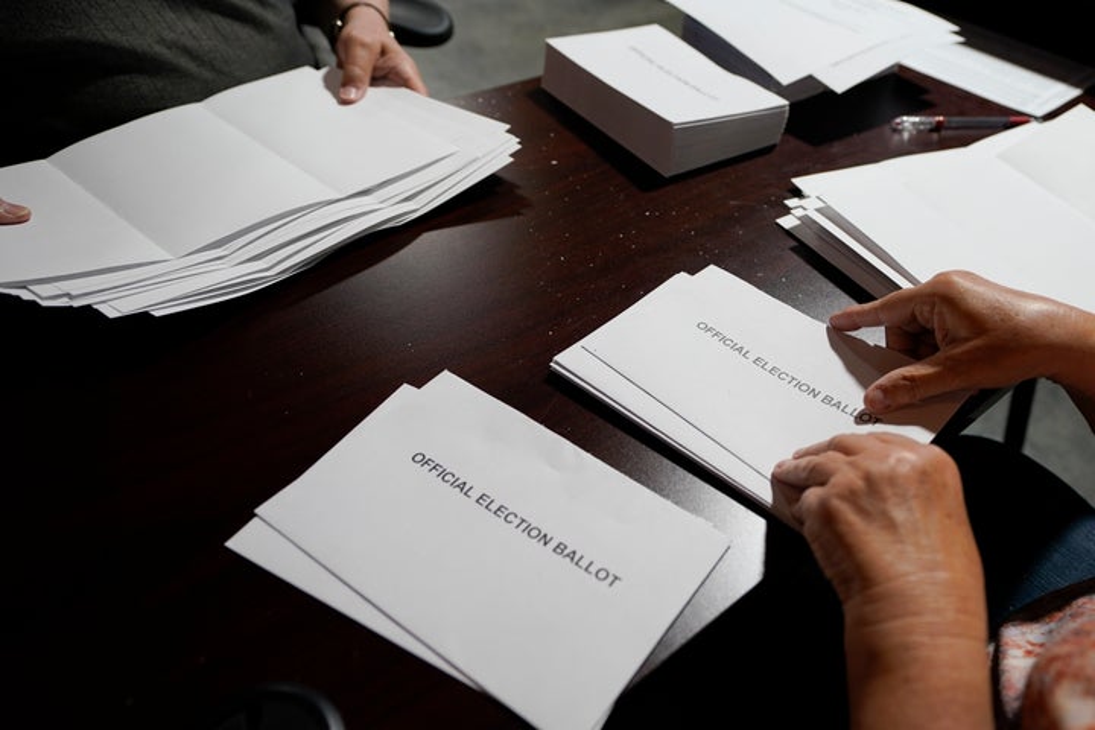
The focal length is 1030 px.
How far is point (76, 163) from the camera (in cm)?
66.0
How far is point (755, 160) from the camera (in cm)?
79.1
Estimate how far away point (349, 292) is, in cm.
64.0
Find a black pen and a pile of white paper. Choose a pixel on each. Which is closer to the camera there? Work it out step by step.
Black pen: at (955, 122), depth ≈ 84.0 cm
Pile of white paper: at (738, 379), depth ≈ 57.7 cm
Comparison: 57.7 < 84.0
Closer to the camera: pile of white paper
